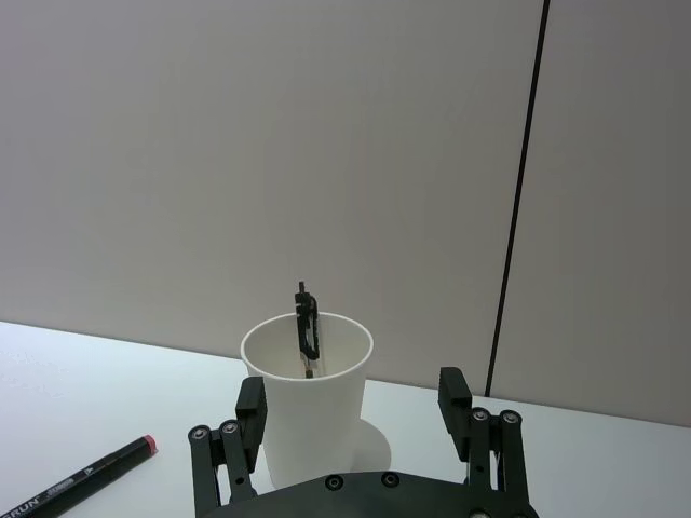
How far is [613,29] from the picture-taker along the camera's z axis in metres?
0.282

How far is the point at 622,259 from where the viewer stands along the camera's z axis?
0.336 meters

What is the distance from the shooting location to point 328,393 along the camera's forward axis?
253 mm

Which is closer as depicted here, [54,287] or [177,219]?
[177,219]

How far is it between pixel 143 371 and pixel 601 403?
45.2cm

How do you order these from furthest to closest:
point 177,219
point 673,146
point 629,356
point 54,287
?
point 54,287 → point 177,219 → point 629,356 → point 673,146

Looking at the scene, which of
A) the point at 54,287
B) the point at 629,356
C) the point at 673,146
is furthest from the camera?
the point at 54,287

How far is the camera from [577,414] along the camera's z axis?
14.89 inches

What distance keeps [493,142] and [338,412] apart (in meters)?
0.230

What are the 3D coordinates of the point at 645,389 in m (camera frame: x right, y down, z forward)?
(0.267, 0.115, 0.373)

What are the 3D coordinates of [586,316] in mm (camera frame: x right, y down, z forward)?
(208, 49, 361)

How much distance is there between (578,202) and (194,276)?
36.4 cm

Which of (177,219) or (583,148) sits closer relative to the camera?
(583,148)

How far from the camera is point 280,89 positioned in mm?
352

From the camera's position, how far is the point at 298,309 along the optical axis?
31.5 cm

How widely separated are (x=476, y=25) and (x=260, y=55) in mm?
169

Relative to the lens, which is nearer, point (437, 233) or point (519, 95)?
point (519, 95)

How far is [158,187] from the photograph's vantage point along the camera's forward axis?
0.417 m

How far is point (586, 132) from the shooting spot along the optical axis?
309 mm

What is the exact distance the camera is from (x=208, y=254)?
0.431 metres

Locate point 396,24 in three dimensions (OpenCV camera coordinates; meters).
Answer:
(0.040, -0.174, 0.313)

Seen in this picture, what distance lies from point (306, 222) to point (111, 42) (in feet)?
0.766

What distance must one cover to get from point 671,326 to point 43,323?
67.2 centimetres
